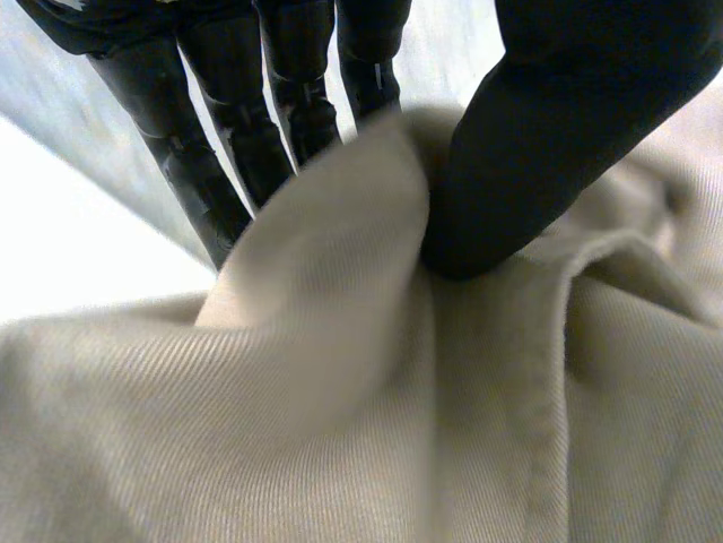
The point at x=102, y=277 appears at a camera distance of 17 in.
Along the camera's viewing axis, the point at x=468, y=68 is 21 in out.
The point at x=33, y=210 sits 17 in from the camera.
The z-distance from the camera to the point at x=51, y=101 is 18 in.
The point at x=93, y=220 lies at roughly 18 in from the camera.
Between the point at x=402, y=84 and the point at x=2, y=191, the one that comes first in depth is the point at x=2, y=191.
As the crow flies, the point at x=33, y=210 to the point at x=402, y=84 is 16 in.
